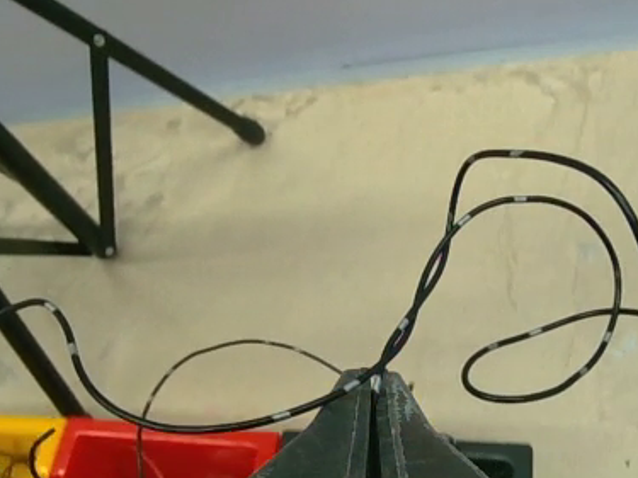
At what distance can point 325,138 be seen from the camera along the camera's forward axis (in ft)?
1.75

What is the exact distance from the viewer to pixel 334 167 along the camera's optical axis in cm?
51.5

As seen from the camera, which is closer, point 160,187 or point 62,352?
point 62,352

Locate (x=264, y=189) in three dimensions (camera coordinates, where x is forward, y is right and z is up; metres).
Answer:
(0.520, -0.040, 0.036)

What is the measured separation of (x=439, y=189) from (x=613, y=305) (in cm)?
14.7

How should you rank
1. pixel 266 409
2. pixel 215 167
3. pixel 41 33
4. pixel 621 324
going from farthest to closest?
1. pixel 41 33
2. pixel 215 167
3. pixel 266 409
4. pixel 621 324

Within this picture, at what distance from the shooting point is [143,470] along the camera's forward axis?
1.193 ft

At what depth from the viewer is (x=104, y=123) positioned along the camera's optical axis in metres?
0.45

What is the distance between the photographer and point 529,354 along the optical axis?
1.282 feet

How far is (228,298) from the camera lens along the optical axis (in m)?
0.47

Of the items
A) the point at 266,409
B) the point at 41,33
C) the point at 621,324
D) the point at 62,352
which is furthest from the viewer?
the point at 41,33

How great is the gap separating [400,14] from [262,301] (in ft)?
0.85

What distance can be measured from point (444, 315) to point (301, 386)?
0.10 metres

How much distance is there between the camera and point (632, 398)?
35.9 centimetres

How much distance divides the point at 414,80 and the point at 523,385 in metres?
0.27

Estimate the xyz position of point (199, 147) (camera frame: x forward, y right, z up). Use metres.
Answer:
(0.565, -0.096, 0.073)

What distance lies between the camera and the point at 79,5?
0.58m

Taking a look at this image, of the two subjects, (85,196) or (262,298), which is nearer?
(262,298)

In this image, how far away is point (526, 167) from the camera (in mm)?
468

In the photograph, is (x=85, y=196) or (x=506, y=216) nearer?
(x=506, y=216)

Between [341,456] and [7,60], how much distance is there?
0.63 meters

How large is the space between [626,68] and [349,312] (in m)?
0.28

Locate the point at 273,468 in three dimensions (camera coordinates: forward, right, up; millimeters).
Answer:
(88, -6, -31)
